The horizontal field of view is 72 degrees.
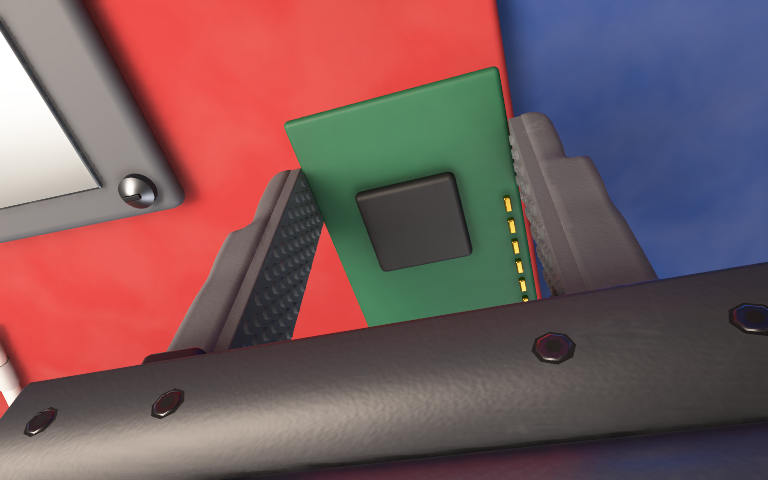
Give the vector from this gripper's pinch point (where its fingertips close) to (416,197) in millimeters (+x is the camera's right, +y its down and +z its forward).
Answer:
(2, 7, -3)

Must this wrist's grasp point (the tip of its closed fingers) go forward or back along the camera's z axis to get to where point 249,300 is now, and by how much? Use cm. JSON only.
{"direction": "back", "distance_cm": 4.6}

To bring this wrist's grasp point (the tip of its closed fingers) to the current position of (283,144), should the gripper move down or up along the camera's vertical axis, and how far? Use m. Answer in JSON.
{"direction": "up", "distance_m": 0.023}

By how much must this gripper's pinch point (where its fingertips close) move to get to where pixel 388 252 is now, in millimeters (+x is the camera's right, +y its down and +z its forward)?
(-6, 24, 9)

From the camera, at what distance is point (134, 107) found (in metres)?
0.222

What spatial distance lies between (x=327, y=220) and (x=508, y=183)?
0.182 ft

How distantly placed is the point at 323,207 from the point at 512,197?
0.057 m

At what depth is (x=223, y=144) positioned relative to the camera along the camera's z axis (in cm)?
23.8

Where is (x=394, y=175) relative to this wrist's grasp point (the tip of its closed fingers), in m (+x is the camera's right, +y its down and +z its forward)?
(-0.004, 0.001, -0.002)

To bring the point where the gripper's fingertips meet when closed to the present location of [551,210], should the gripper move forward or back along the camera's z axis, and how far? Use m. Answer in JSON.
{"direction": "back", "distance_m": 0.051}

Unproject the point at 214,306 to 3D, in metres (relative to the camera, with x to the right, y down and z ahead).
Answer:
(-0.035, 0.014, 0.108)

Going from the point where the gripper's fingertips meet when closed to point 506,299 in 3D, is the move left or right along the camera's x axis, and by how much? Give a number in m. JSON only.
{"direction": "right", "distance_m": 0.034}

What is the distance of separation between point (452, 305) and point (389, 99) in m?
0.076

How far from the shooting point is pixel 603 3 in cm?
20.9

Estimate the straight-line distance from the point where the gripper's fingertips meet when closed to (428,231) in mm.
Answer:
19

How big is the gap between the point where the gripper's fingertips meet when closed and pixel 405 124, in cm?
1.6

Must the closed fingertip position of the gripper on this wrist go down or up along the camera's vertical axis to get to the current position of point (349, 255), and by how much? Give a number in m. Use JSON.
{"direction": "down", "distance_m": 0.025}

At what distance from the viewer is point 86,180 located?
0.235m

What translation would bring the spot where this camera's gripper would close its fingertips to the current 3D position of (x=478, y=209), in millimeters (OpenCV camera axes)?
(21, 10, 3)

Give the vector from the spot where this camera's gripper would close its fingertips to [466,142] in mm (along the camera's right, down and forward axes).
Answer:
(15, -7, -9)
